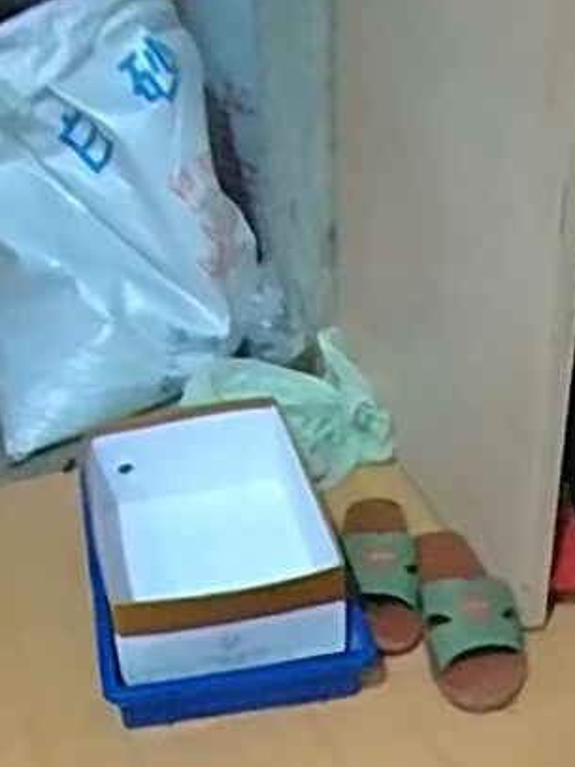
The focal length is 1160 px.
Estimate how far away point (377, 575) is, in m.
1.14
